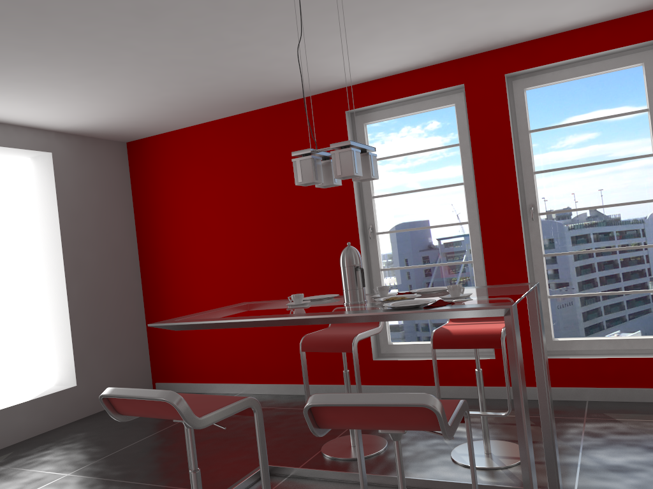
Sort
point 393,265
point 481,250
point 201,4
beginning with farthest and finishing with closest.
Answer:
point 393,265 → point 481,250 → point 201,4

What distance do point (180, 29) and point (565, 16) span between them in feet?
8.02

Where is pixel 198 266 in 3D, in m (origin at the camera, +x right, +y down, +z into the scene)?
(-1.25, 0.21, 5.52)

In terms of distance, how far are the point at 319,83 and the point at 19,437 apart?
3.73 meters

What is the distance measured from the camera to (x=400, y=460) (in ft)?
5.74

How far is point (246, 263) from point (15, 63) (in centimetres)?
250

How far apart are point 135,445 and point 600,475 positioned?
3057 mm

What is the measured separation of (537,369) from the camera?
260 cm

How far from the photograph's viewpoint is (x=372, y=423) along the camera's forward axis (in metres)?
1.60

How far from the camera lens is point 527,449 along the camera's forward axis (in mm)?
1955

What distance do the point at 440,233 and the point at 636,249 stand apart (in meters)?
1.38

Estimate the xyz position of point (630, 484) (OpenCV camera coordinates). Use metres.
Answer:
(1.44, 1.14, 2.67)

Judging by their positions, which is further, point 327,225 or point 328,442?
point 327,225

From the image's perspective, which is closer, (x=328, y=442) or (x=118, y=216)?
(x=328, y=442)

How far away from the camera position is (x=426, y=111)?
4.56m

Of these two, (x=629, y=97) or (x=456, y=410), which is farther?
(x=629, y=97)

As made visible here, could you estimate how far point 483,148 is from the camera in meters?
4.24

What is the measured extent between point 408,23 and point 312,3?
732 millimetres

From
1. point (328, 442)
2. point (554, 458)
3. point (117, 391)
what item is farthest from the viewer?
point (328, 442)

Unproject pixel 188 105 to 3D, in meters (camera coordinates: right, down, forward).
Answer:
(-1.16, -1.17, 4.76)

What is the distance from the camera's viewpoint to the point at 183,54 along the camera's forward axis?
3.60 meters

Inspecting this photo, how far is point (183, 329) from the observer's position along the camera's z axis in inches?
107

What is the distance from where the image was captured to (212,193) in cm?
540
